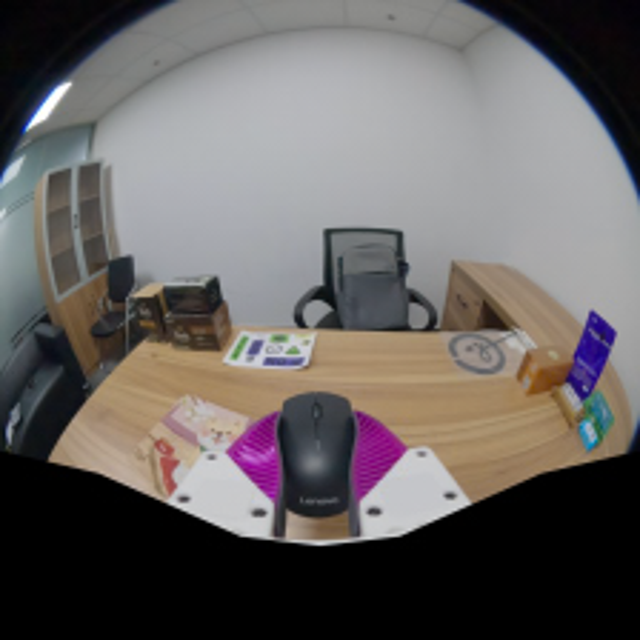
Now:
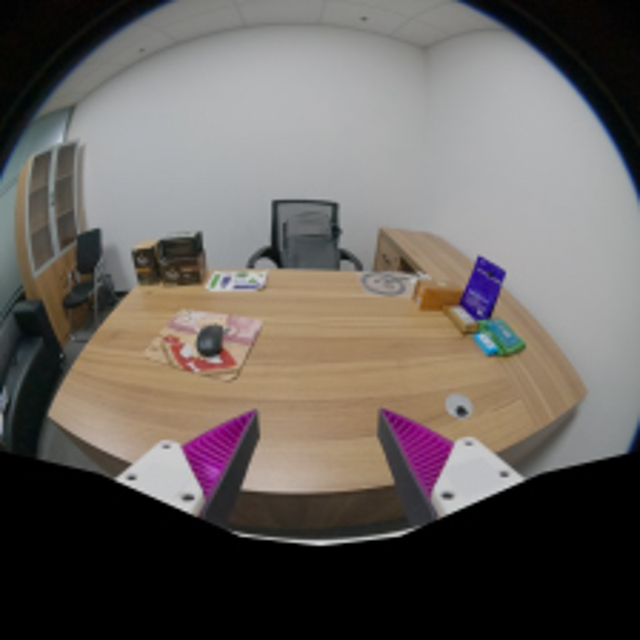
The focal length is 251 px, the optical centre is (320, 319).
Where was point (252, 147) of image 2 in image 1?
[297, 166]
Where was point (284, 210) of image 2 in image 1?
[338, 240]
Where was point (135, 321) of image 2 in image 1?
[128, 400]
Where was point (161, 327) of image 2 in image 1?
[155, 421]
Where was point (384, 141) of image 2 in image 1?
[445, 156]
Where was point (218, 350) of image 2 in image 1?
hidden
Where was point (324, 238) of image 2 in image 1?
[389, 276]
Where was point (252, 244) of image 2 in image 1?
[303, 280]
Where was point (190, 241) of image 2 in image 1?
[200, 292]
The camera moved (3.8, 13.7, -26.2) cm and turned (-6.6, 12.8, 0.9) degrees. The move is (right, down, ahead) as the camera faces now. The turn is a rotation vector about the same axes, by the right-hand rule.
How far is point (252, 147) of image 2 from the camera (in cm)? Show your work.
In image 1: (297, 166)
Lens distortion: too large to triangulate
Depth ≈ 146.8 cm
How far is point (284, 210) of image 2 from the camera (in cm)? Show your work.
In image 1: (338, 240)
Lens distortion: too large to triangulate
Depth ≈ 145.1 cm
